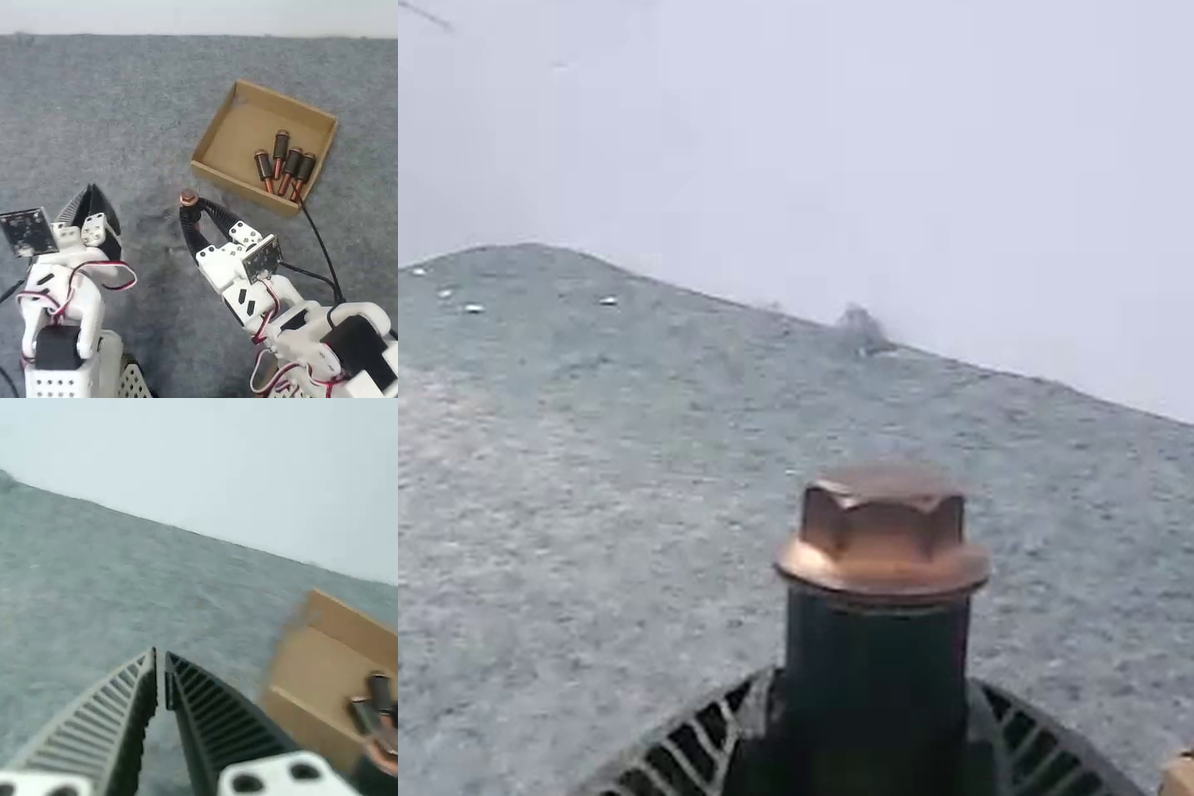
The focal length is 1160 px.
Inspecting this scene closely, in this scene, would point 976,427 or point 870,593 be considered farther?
point 976,427

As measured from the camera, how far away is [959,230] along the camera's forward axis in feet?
1.86

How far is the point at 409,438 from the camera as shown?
500 millimetres

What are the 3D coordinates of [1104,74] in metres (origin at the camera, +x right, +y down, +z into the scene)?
(0.131, -0.138, 0.493)

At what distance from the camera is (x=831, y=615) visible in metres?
0.11

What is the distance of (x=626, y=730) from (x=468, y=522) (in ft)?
0.47

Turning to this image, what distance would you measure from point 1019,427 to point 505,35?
0.45 metres

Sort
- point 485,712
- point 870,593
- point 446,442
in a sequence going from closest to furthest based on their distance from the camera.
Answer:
1. point 870,593
2. point 485,712
3. point 446,442

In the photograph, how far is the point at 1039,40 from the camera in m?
0.51

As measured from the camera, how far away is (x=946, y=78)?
55.0 cm

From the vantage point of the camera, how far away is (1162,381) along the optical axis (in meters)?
0.51

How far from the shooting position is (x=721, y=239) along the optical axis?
686mm

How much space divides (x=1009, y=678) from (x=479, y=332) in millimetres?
404

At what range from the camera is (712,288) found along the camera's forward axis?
2.297 feet

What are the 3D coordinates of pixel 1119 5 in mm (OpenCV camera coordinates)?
(134, -162, 481)

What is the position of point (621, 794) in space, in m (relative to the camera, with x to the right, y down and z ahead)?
(-0.015, 0.035, 0.103)

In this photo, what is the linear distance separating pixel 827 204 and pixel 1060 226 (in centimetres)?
14.2

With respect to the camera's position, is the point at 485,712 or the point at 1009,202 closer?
the point at 485,712

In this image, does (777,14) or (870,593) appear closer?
(870,593)

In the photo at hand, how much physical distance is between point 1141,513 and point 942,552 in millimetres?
329

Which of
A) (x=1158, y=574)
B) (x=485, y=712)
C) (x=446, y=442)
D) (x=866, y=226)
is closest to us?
(x=485, y=712)

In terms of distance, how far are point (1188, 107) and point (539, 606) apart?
0.32 meters

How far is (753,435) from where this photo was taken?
1.632ft
